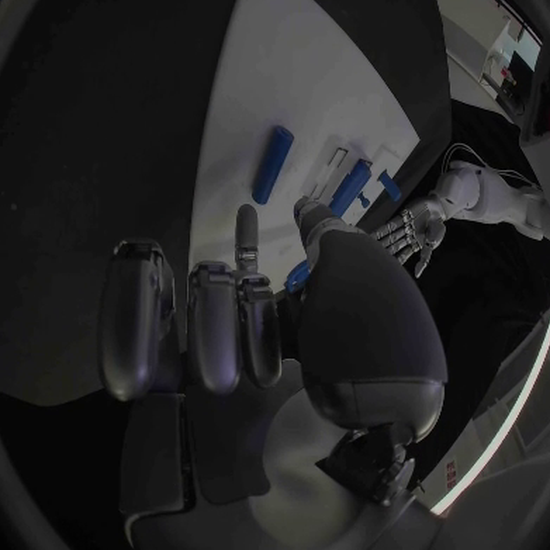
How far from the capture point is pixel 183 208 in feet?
0.41

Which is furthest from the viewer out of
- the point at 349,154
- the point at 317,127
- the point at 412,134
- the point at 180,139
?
the point at 412,134

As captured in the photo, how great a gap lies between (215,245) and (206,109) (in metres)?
0.10

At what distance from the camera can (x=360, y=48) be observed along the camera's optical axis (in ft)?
0.29

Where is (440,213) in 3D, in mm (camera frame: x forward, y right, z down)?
(338, 397, -109)

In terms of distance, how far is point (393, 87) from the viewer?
130 millimetres

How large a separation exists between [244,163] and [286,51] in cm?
6.6

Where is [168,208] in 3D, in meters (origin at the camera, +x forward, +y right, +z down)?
(0.119, -0.076, -0.036)

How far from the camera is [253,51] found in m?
0.07

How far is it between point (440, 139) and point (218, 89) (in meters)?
0.59

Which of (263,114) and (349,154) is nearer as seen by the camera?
(263,114)

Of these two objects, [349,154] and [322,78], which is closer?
[322,78]

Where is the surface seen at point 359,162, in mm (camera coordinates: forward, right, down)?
(166, 86, -90)

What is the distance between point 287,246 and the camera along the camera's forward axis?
26.8 centimetres

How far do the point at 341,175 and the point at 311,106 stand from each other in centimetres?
9.9

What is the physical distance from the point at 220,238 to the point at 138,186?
3.29 inches

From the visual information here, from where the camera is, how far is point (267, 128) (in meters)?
0.11

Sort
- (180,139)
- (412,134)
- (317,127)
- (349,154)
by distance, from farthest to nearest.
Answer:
(412,134)
(349,154)
(317,127)
(180,139)

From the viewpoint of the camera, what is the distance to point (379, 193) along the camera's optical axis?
1.018 feet

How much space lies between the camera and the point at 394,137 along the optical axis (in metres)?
0.20

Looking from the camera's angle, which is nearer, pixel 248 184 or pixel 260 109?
pixel 260 109

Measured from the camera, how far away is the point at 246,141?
0.360ft

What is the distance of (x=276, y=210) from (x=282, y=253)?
94 millimetres
